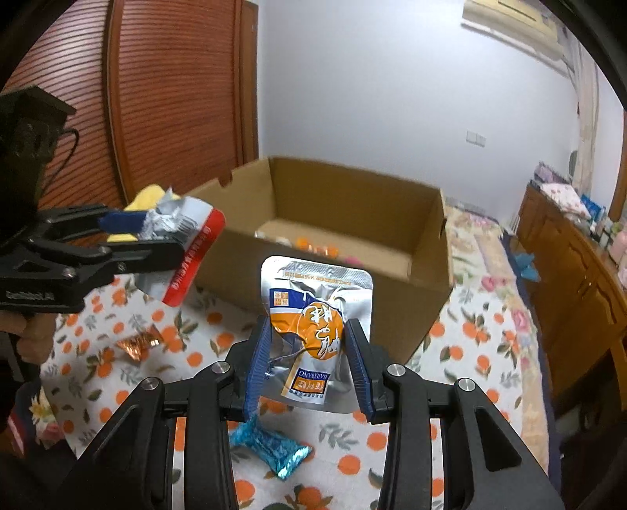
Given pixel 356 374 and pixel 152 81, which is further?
pixel 152 81

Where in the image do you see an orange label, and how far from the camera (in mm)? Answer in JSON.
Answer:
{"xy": [318, 325], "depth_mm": 116}

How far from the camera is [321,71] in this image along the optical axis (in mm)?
1564

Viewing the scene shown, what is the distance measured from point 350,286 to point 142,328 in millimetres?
275

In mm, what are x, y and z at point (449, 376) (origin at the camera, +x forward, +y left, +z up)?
(212, -158, -129)

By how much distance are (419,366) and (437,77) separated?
2007 millimetres

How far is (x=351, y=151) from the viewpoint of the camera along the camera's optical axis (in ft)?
6.282

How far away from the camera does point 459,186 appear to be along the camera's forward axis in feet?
5.489

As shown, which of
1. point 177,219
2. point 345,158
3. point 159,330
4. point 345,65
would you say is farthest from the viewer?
point 345,158

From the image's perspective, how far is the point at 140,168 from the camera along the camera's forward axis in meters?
0.691

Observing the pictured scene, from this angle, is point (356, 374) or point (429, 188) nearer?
point (356, 374)

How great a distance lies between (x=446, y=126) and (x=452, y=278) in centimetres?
193.4

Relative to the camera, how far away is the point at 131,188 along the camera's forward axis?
0.679 meters

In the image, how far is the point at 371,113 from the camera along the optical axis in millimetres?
1653

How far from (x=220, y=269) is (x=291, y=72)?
216.7 centimetres

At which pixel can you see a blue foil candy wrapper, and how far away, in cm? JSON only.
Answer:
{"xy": [270, 447], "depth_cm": 15.1}

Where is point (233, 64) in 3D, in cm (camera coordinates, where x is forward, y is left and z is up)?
(88.0, 37.0, 98.7)

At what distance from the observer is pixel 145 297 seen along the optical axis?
0.965 feet

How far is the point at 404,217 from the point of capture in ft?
1.194

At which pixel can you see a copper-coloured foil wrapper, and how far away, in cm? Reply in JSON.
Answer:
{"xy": [137, 345], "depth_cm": 21.2}
